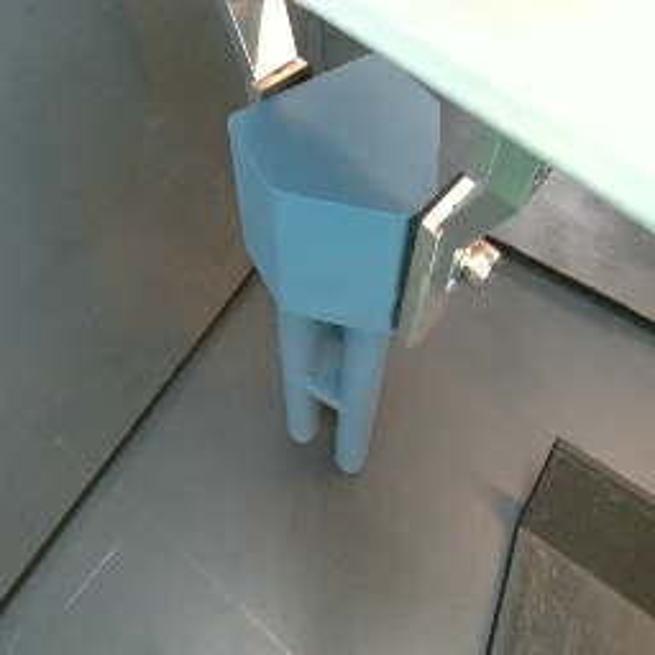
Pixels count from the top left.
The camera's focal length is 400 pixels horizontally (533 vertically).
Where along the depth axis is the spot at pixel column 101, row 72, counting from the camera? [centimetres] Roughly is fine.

23

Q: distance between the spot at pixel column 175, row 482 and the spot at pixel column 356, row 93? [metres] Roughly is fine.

0.18

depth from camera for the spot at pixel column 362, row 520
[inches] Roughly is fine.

9

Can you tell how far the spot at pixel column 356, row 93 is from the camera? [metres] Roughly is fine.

0.16

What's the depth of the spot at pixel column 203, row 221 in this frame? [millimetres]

266

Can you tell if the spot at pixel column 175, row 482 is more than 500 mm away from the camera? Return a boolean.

false

